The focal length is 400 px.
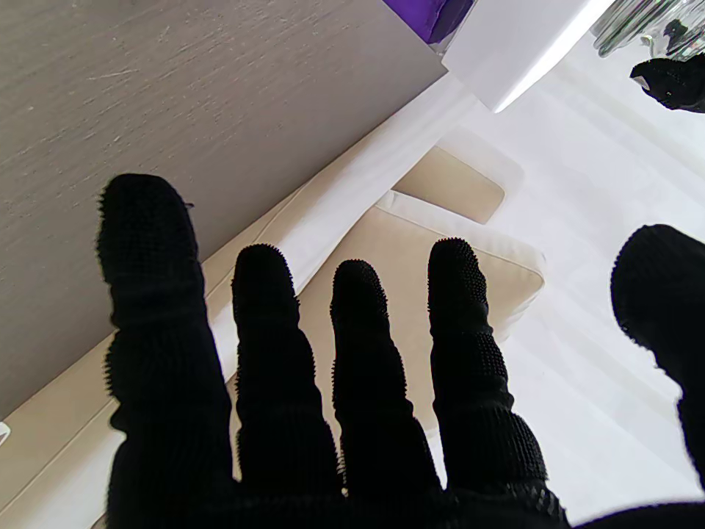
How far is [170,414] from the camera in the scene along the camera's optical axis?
69 millimetres

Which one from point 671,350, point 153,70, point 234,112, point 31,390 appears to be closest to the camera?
point 671,350

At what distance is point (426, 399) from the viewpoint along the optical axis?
1.322 feet

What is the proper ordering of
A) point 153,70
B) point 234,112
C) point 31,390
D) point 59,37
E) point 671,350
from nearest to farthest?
point 671,350 → point 59,37 → point 153,70 → point 234,112 → point 31,390

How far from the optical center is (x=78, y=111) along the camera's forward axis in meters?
0.184

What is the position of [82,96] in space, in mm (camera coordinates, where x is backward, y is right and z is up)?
(-180, -120, 75)

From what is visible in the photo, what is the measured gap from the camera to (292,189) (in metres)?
0.468

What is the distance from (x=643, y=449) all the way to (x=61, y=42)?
563mm

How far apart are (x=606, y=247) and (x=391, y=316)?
0.297 metres

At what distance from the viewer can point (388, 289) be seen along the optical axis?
43.8cm

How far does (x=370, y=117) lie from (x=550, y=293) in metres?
0.299

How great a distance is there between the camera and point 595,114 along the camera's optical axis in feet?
1.881

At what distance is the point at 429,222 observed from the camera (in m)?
0.482

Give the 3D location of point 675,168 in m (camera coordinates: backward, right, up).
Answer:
(-0.559, 0.465, 0.138)

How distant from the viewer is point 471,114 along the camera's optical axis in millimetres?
538

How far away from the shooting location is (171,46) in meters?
0.194

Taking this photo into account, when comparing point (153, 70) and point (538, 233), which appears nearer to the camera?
point (153, 70)

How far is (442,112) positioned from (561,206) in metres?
0.196

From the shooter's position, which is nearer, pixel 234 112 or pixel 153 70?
pixel 153 70

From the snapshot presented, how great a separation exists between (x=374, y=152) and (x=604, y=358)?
0.350 metres

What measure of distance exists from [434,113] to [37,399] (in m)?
0.547

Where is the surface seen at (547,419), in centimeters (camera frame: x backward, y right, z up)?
(-41.2, 20.2, -16.0)

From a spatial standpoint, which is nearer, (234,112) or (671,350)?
(671,350)
